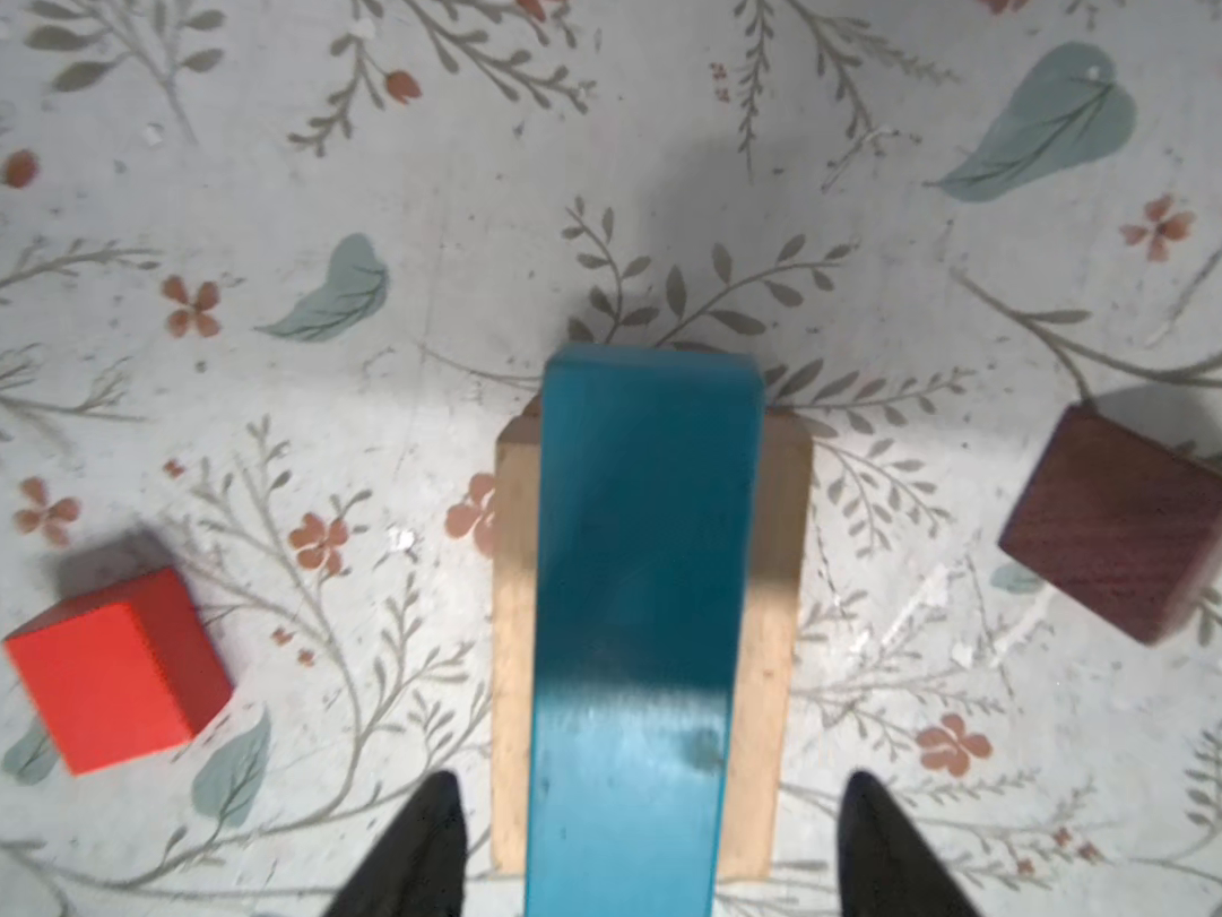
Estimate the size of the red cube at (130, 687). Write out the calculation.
Physical span ≈ 3.3 cm
Edge pixels: (84, 595), (162, 751)
Apparent span = √((162 - 84)² + (751 - 595)²) = 174 px
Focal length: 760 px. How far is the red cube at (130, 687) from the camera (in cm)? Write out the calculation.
Distance from the camera = focal length · physical span / apparent span = 760 · 3.3 / 174 = 14.4 cm
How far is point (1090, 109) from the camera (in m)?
0.130
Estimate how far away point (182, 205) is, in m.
0.143
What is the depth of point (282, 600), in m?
0.160
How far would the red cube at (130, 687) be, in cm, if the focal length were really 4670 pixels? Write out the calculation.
Distance from the camera = focal length · physical span / apparent span = 4670 · 3.3 / 174 = 88.6 cm
